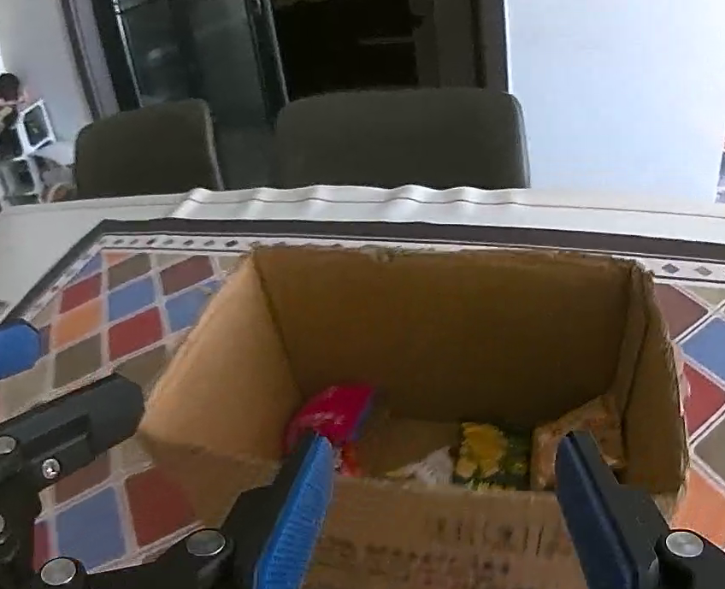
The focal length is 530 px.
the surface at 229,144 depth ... 181.7 cm
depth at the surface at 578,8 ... 105.9 cm
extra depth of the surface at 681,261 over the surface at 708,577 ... 41.2 cm
